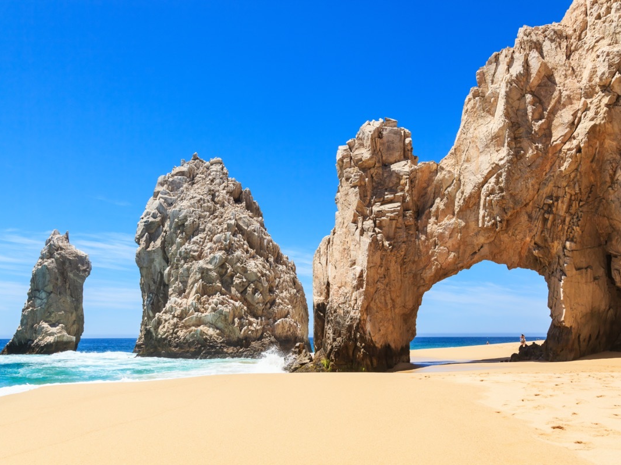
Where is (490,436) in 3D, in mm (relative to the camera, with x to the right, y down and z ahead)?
(1862, 2108, 4775)

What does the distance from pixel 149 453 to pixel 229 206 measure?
35.4 m

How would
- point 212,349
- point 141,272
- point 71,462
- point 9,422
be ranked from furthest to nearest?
1. point 141,272
2. point 212,349
3. point 9,422
4. point 71,462

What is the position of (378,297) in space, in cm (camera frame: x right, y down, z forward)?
(213, 205, 1441)

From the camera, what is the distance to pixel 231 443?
4832 millimetres

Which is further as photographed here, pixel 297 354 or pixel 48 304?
pixel 48 304

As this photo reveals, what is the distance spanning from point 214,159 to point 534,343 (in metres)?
33.7

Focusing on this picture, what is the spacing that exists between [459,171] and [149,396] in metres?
11.6

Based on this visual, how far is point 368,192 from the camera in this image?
1565cm

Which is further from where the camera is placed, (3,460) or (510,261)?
(510,261)

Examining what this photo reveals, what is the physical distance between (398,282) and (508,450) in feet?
34.7

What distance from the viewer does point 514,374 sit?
10.1 metres

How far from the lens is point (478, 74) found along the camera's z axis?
621 inches

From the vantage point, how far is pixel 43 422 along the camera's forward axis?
6472 mm

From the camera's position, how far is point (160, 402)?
7.59 metres

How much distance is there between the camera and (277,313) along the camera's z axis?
36.2 metres

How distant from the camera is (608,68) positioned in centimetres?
1263

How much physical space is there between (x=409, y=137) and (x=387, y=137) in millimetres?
860

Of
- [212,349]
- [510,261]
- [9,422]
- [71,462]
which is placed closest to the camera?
[71,462]

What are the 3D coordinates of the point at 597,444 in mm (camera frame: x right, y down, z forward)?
(2710, 2006, 4394)

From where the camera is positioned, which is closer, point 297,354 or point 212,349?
point 297,354

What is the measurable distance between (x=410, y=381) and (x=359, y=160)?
849 cm

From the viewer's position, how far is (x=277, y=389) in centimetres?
861
